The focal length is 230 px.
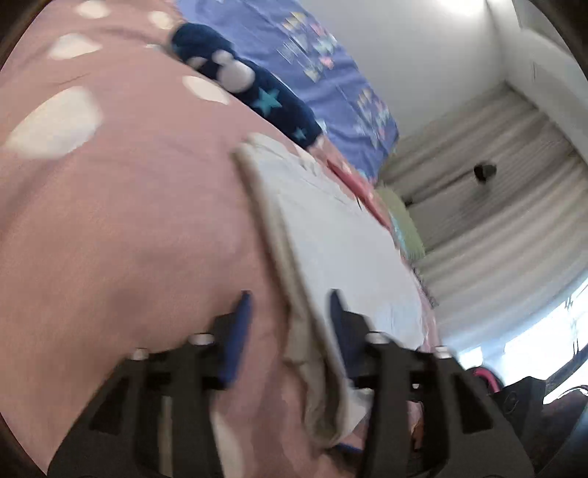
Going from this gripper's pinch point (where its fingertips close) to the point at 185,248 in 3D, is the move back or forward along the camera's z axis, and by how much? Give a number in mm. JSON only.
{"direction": "back", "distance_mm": 21}

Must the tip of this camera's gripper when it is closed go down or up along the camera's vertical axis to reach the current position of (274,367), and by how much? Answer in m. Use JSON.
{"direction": "down", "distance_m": 0.038}

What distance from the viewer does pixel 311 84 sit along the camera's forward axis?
0.87m

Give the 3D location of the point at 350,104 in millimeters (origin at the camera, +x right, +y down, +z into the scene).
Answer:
(319, -720, 1030)

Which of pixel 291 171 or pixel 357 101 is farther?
pixel 357 101

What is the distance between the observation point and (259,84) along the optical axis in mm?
340

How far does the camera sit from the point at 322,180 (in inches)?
12.87

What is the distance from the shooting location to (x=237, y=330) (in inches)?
3.29

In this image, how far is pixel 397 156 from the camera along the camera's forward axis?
1.62 metres

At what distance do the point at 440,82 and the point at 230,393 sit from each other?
1970 millimetres

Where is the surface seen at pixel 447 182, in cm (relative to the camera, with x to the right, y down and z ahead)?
(110.3, -40.0, 129.0)

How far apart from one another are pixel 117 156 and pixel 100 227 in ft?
0.16

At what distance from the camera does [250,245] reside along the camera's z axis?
0.486 feet

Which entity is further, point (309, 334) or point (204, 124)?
point (204, 124)

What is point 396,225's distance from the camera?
1141mm

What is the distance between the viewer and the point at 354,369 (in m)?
0.07

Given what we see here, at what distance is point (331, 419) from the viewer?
107mm

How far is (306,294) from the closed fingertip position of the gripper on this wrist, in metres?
0.02

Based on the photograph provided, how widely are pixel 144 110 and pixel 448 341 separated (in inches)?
60.20

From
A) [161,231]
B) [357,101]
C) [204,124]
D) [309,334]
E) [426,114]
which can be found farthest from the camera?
[426,114]

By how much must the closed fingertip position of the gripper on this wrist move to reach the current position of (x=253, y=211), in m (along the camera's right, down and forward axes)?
(-0.028, -0.056, 0.038)

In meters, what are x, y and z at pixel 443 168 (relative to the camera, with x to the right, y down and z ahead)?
(1.109, -0.518, 1.325)

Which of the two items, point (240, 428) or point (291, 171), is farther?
point (291, 171)

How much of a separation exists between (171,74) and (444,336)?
5.108ft

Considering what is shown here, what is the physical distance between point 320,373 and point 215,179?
150 mm

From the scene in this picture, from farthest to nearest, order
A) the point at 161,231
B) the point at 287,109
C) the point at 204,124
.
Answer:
the point at 287,109 > the point at 204,124 > the point at 161,231
